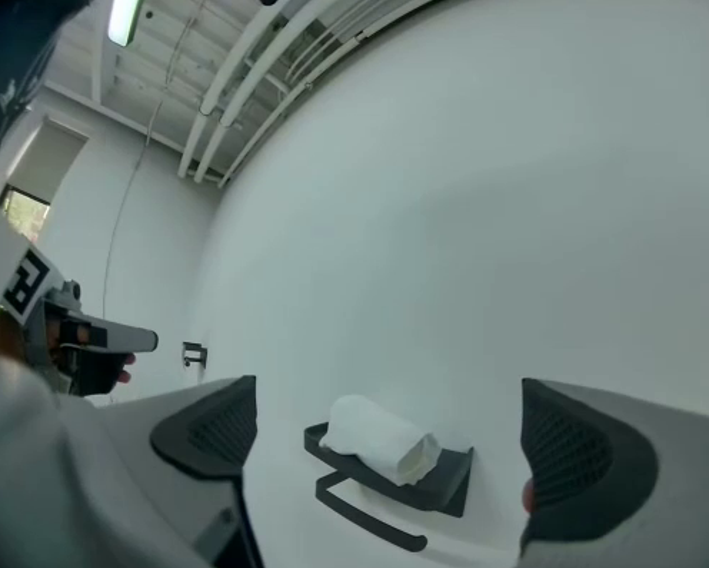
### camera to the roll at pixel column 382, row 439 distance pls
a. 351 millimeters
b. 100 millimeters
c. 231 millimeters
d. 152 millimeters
d

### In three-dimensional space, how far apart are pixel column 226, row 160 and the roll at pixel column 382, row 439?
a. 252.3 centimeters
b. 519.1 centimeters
a

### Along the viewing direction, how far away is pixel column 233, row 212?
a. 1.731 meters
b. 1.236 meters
b

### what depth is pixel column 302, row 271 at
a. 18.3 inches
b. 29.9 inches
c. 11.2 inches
a

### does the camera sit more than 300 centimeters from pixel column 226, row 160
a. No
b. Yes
a

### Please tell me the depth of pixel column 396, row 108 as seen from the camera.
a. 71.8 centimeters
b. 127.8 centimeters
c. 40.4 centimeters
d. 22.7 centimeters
c

